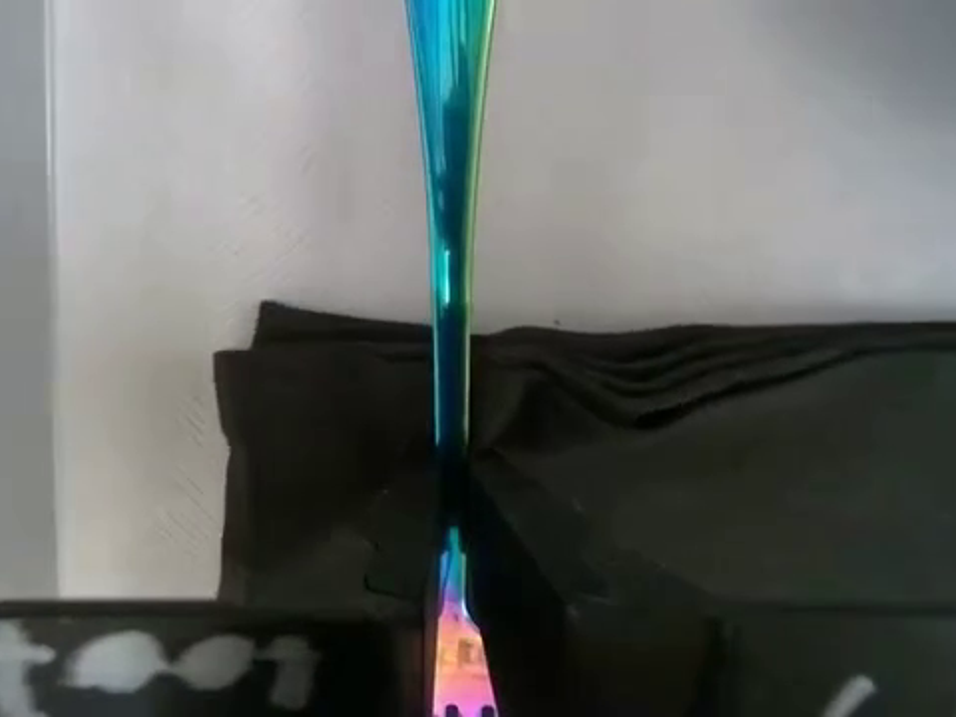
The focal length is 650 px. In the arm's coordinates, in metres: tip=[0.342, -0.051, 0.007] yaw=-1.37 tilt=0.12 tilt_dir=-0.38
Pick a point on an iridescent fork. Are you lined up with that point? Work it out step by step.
Iridescent fork: at (447, 299)
Going straight down, the gripper lands at: (445, 439)
Error right in the image ≈ 0.000 m
Error up in the image ≈ 0.028 m
Image right, in the arm's axes = (cos(yaw), sin(yaw)) = (cos(-1.37), sin(-1.37)) = (0.199, -0.980)
Image up, in the arm's axes = (-sin(yaw), cos(yaw)) = (0.980, 0.199)
Move = error right × image right + error up × image up = 0.000 × (0.199, -0.980) + 0.028 × (0.980, 0.199) = (0.027, 0.006) m
Target = tip + move = (0.342, -0.051) + (0.027, 0.006) = (0.369, -0.045) m
Distance to move = √(0.027² + 0.006²) = 0.028 m
Lined up (within 0.02 m)? 0.028 ≥ 0.02, so no
